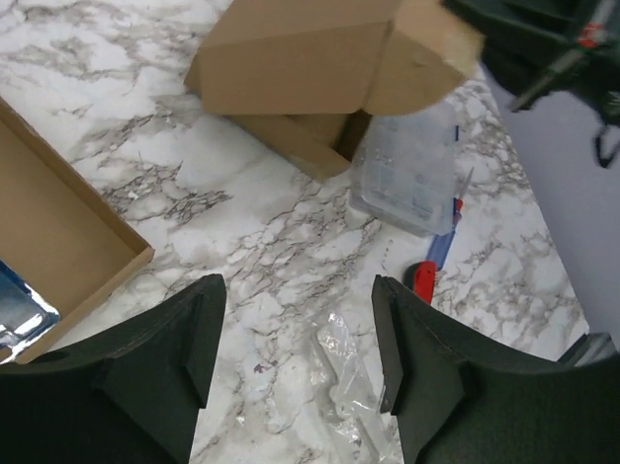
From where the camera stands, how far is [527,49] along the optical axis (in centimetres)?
25.0

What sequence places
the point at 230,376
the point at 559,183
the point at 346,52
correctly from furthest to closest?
the point at 559,183 → the point at 230,376 → the point at 346,52

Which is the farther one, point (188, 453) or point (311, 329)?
point (311, 329)

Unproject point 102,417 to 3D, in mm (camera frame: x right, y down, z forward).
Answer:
(-35, 32, 66)

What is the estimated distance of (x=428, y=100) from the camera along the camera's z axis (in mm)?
260

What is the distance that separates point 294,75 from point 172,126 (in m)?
0.16

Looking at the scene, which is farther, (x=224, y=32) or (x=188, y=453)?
(x=224, y=32)

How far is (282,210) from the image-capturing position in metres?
0.42

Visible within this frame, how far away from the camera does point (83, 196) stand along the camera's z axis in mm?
308

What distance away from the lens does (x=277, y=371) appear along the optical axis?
14.70 inches

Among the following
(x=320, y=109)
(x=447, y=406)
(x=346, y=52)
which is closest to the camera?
(x=447, y=406)

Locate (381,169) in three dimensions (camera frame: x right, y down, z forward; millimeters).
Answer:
(84, -74, 456)

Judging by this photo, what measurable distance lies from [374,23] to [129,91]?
0.25 m

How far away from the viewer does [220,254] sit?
0.38m

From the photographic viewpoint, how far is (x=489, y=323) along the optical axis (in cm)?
54.4

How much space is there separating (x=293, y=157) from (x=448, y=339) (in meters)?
0.37

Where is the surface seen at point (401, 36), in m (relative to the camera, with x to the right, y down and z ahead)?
(0.057, -0.121, 0.238)

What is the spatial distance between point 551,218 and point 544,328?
0.21 metres

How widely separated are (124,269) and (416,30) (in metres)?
0.25

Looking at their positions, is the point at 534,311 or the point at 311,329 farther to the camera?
the point at 534,311

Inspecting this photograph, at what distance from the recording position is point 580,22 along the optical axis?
0.24 meters

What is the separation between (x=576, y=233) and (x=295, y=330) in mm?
569

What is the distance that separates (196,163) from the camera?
38.7 cm
